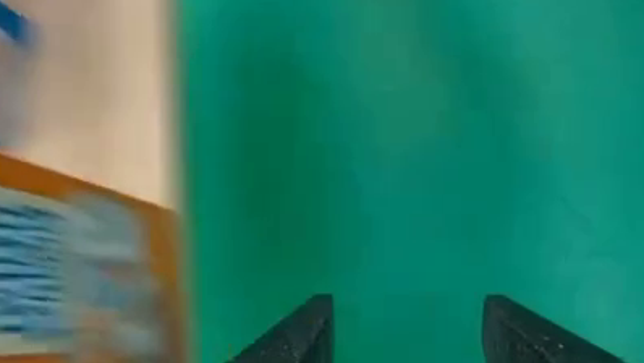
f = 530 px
In which horizontal direction must the orange box at (10, 302) be translated to be centred in the frame?
Answer:
right
Quick check: if the gripper pushes 2 centimeters straight ahead, do the fingertips stop short of the orange box at (10, 302)? True or false?
Answer:
true
